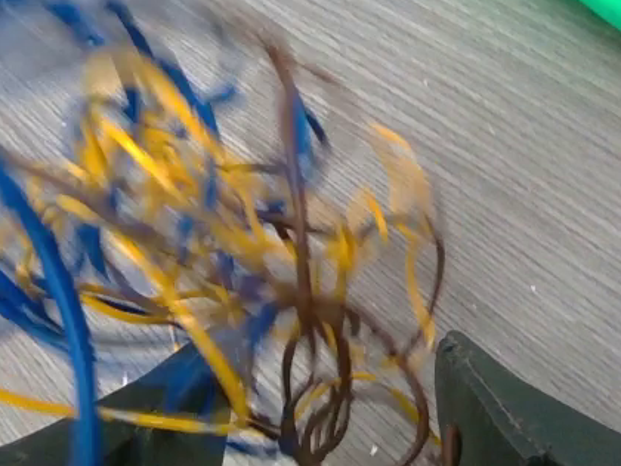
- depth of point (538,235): 23 cm
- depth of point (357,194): 25 cm
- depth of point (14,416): 26 cm
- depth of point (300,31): 29 cm
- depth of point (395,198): 25 cm
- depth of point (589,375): 20 cm
